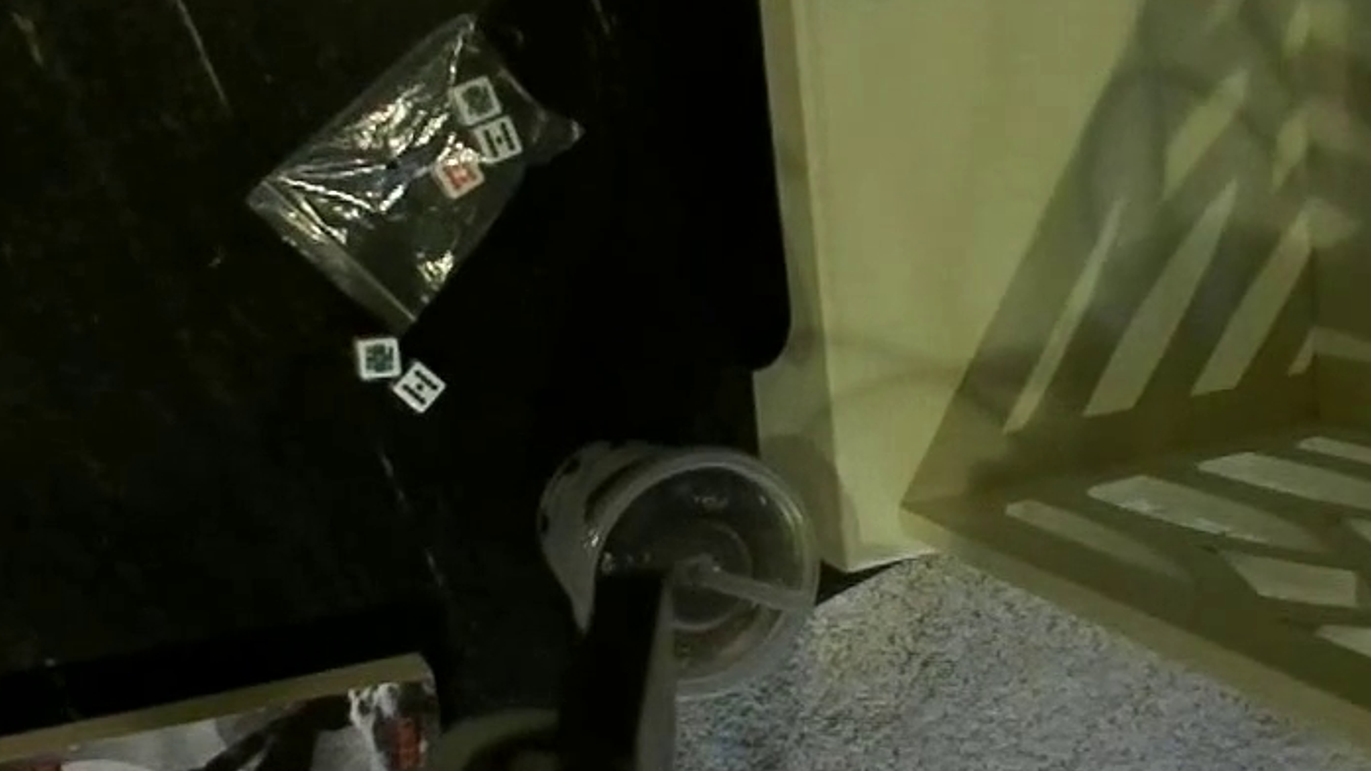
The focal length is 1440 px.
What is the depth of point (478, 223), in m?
0.617
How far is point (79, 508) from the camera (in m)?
0.574
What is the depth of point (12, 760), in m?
0.554
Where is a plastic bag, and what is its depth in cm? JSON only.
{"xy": [386, 197], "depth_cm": 59.9}
